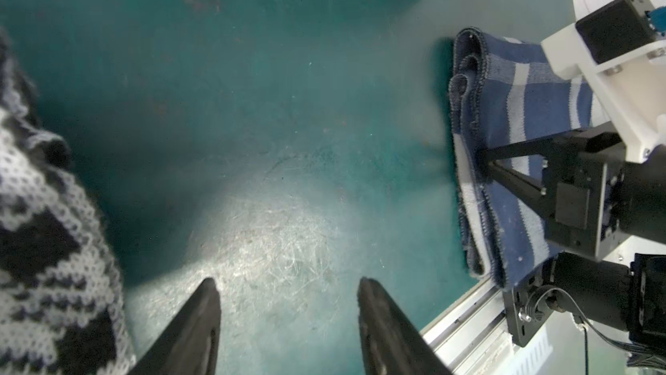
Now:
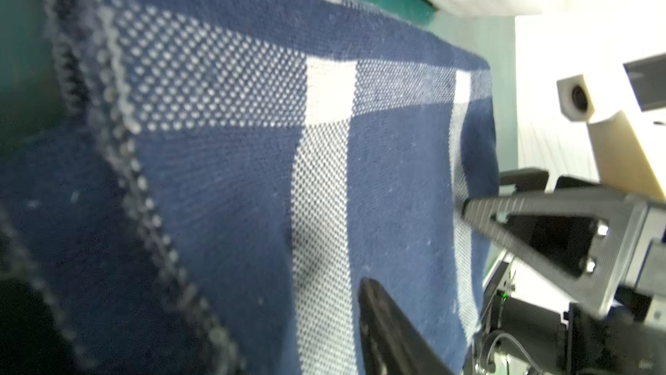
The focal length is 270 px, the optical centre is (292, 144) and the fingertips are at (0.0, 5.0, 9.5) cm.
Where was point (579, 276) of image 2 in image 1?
[540, 197]
